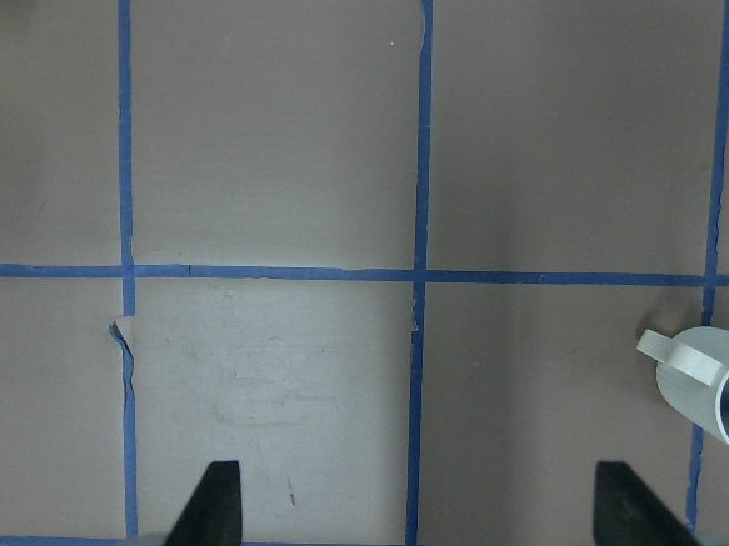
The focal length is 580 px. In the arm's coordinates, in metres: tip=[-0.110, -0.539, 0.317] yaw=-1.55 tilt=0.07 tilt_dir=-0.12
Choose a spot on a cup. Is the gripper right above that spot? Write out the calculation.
Cup: at (710, 370)
Spot straight below the gripper: (383, 320)
Gap right in the image ≈ 0.223 m
Gap up in the image ≈ -0.029 m
Image right, in the arm's axes = (cos(yaw), sin(yaw)) = (cos(-1.55), sin(-1.55)) = (0.021, -1.000)
Image up, in the arm's axes = (-sin(yaw), cos(yaw)) = (1.000, 0.021)
Move = gap right × image right + gap up × image up = 0.223 × (0.021, -1.000) + (-0.029) × (1.000, 0.021) = (-0.024, -0.224) m
New position = tip + move = (-0.110, -0.539) + (-0.024, -0.224) = (-0.134, -0.763) m
Distance to move = √((-0.024)² + (-0.224)²) = 0.225 m
Lined up (within 0.02 m)? 0.225 ≥ 0.02, so no
